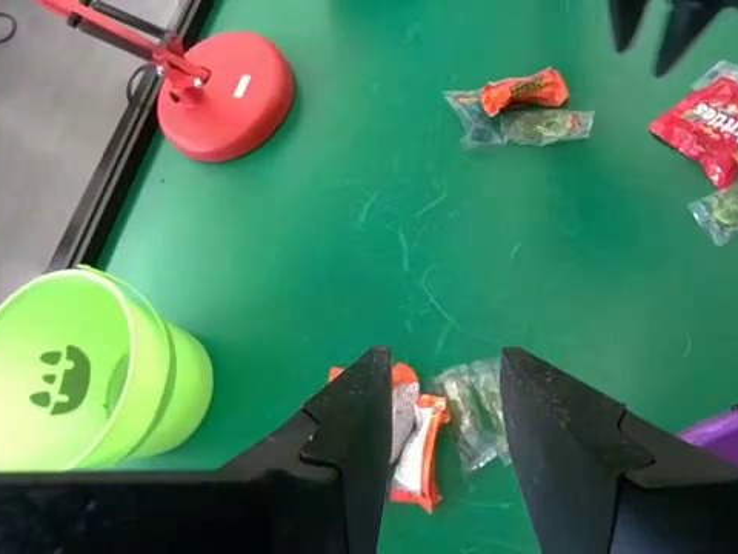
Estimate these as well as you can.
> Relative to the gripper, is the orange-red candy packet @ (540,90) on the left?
nope
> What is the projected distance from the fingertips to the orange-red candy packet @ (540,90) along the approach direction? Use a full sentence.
Looking down the gripper's axis, the fingertips are behind the orange-red candy packet @ (540,90) by 0.368 m.
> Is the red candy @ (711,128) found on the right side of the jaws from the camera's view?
yep
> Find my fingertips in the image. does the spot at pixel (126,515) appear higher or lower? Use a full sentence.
In the image, the spot at pixel (126,515) appears lower than the fingertips.
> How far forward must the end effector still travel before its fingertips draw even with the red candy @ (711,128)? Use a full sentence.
Counting only the direction the gripper points, the red candy @ (711,128) is ahead of the jaw tips by 0.308 m.
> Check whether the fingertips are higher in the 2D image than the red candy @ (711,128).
Nope.
